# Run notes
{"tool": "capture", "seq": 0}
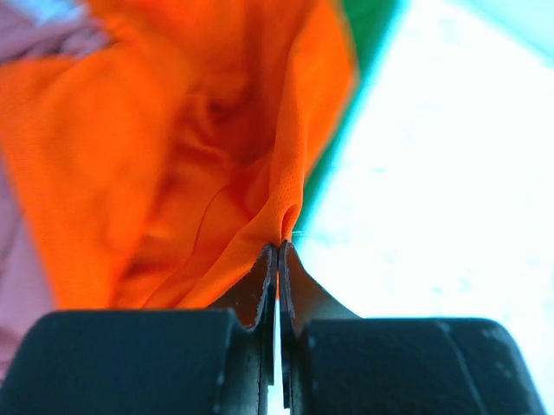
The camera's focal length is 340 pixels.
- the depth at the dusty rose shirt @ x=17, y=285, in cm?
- 19.2cm
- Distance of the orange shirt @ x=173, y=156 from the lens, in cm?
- 23.2cm
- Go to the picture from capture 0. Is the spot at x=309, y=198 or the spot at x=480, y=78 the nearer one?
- The spot at x=309, y=198
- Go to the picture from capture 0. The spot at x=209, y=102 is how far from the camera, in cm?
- 23.6cm
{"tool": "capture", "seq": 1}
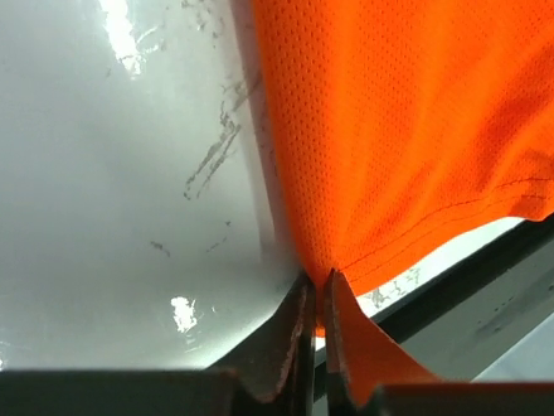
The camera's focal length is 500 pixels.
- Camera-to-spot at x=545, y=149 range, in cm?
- 16.9cm
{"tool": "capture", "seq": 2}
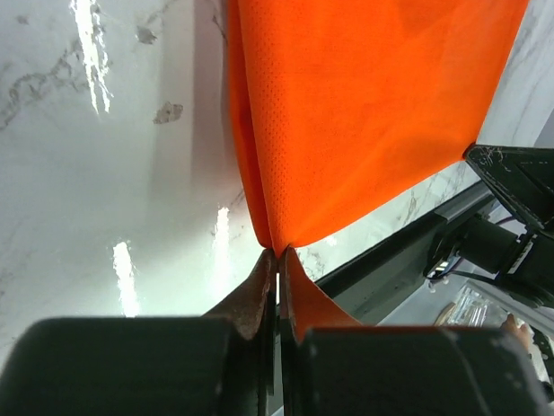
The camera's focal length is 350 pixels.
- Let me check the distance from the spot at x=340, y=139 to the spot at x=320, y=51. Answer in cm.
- 4.1cm
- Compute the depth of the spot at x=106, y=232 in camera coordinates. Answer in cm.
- 12.4cm
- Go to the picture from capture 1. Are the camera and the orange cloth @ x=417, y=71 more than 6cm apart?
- Yes
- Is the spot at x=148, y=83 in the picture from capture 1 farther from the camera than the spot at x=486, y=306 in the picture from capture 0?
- No
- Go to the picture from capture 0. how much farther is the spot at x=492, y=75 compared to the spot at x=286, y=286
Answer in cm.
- 23.5cm
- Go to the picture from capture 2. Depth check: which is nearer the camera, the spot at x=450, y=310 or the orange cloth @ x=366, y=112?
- The orange cloth @ x=366, y=112
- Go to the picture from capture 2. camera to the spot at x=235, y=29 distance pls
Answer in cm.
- 11.9cm
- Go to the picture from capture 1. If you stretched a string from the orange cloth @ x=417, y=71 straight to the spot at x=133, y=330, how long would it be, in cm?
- 9.2cm
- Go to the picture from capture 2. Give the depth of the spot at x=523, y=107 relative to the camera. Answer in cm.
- 43.5cm
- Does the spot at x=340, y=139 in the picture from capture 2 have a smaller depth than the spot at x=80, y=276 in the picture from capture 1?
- No
